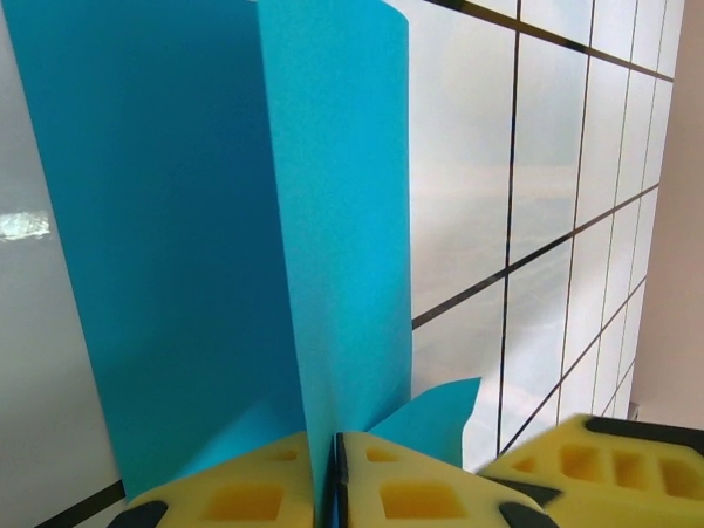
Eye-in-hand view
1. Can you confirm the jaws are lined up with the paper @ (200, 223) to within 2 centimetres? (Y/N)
N
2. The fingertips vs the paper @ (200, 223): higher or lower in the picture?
lower
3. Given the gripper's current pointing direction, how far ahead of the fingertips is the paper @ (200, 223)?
1.5 centimetres
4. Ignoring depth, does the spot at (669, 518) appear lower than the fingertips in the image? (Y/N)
Y
